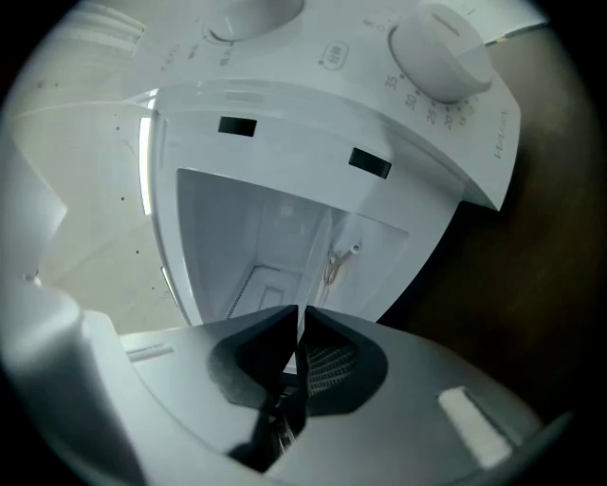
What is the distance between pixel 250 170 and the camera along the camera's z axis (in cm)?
8.1

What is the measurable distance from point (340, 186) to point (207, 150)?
89mm

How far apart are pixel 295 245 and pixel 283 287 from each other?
0.13 metres

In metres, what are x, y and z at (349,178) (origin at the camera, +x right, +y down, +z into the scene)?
(0.027, -0.035, 0.080)

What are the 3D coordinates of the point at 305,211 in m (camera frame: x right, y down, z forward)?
(0.004, -0.067, 0.365)

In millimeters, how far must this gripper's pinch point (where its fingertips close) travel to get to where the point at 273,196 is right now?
295

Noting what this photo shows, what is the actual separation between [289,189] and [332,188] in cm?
2.6

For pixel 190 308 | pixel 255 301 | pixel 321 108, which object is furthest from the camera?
pixel 255 301

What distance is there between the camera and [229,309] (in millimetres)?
277

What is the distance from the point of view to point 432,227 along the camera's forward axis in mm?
89

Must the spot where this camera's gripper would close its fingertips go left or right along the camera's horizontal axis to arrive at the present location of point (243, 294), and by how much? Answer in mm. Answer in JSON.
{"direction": "left", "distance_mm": 145}

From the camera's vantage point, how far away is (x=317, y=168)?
0.258 ft

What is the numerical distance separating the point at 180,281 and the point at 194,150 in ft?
0.46

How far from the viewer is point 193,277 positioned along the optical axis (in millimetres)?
135

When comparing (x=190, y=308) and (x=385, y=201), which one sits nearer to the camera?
(x=385, y=201)

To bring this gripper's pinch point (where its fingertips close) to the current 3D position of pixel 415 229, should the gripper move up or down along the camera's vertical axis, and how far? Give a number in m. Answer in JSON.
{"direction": "up", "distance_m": 0.059}

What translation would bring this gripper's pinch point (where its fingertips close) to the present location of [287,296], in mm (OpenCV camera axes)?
(-40, 118, 290)

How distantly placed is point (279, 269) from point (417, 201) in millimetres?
412

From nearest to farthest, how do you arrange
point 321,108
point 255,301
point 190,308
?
1. point 321,108
2. point 190,308
3. point 255,301

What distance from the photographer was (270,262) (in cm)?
44.0

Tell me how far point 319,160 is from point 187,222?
123mm

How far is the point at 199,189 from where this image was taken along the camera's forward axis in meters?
0.11

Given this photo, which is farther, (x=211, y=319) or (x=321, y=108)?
(x=211, y=319)

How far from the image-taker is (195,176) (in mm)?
101

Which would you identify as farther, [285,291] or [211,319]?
[285,291]

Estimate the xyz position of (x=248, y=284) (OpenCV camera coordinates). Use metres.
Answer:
(-0.150, 0.126, 0.361)

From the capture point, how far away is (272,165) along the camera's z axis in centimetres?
7.9
